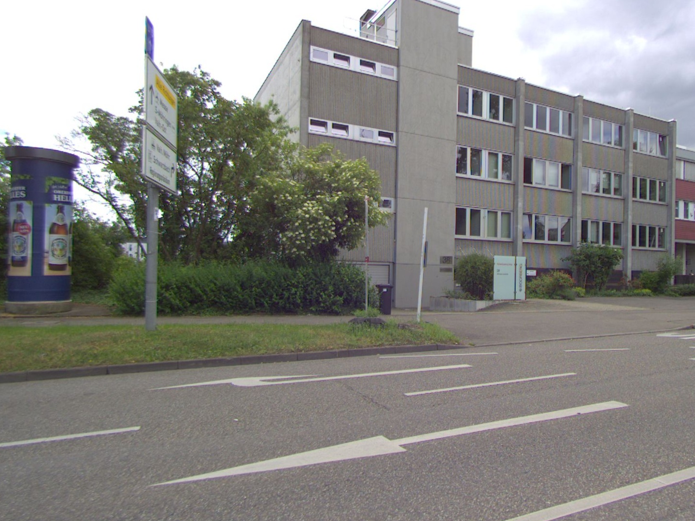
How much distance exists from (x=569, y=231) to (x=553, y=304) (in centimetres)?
1423

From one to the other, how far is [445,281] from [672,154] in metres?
21.6

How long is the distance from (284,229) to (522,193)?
59.2ft

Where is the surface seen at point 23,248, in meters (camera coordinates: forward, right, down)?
(13.17, -8.28, -0.30)

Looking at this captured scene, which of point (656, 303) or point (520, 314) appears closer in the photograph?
point (520, 314)

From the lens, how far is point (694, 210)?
3563 centimetres

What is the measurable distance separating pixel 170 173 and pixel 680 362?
1034cm

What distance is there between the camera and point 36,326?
8.98m

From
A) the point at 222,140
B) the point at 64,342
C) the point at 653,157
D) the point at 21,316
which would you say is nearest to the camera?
the point at 64,342

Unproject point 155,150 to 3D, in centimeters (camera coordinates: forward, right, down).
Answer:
(945, -362, -200)

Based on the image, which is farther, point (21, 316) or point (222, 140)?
point (222, 140)

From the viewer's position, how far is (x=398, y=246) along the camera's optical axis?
23891 mm

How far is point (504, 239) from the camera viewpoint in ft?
88.1

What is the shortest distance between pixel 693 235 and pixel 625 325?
100.0 feet

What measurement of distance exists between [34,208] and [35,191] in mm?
428

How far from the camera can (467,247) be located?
25.8 meters

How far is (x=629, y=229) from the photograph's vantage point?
100ft

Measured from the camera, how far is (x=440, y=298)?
68.6 feet

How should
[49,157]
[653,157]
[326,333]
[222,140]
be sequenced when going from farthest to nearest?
[653,157]
[222,140]
[49,157]
[326,333]

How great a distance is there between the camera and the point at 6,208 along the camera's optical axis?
1326 cm

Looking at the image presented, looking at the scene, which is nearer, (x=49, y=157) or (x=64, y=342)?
(x=64, y=342)

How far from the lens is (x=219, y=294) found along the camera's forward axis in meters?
13.8

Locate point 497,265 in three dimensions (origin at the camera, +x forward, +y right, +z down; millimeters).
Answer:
(19434, 6287, 205)
